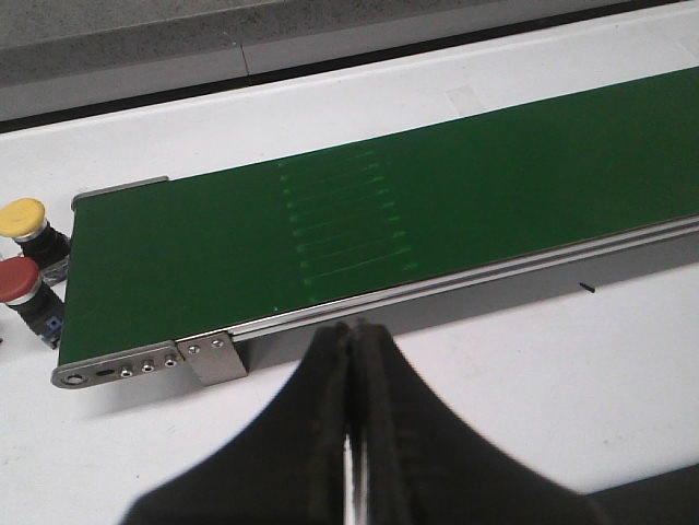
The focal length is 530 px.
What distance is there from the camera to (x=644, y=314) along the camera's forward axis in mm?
417

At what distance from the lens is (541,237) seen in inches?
15.00

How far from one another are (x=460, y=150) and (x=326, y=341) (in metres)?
0.36

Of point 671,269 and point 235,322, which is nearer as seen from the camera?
point 235,322

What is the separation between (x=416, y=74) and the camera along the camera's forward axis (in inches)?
24.41

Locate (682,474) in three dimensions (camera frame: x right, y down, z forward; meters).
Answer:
(0.215, 0.153, 0.349)

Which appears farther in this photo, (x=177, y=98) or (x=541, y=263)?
(x=177, y=98)

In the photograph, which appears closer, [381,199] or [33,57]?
[381,199]

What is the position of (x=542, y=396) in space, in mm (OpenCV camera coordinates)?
(137, 113, 384)

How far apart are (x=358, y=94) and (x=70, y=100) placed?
320mm

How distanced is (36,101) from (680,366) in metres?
0.66

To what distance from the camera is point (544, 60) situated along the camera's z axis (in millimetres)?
620

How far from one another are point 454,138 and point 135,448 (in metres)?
0.34

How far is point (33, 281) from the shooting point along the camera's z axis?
0.39 metres

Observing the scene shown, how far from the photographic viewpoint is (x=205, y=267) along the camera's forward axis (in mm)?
387

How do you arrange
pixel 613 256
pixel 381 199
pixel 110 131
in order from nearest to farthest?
pixel 381 199 → pixel 613 256 → pixel 110 131

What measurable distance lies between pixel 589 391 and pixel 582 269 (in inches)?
4.15

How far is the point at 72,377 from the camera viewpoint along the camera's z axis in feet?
1.14

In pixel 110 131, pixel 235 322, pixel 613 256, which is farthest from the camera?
pixel 110 131

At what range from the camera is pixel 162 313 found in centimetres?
36.5

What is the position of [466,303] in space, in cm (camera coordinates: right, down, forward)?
(9.4, 5.3, 43.4)

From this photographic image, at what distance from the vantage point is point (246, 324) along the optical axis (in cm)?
35.8

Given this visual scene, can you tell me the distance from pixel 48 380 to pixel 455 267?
32.2cm
